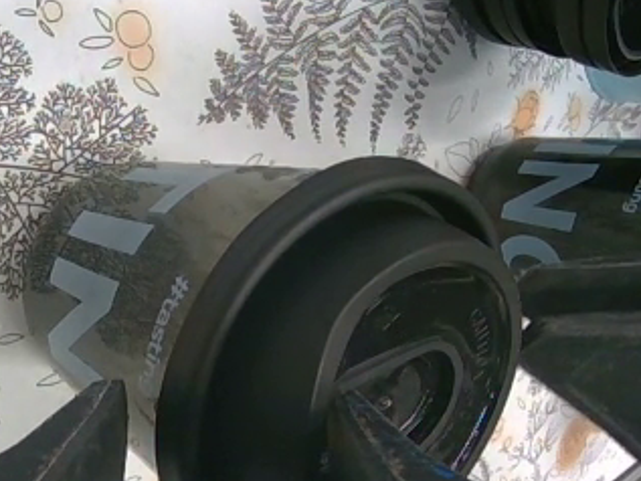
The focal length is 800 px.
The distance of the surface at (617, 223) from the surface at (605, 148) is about 3.9 centimeters.
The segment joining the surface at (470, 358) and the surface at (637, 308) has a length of 5.5 centimeters.
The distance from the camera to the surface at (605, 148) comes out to 32.0 centimeters.
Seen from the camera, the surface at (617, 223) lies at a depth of 29.4 centimeters.
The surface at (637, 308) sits 19.8 centimeters from the camera.
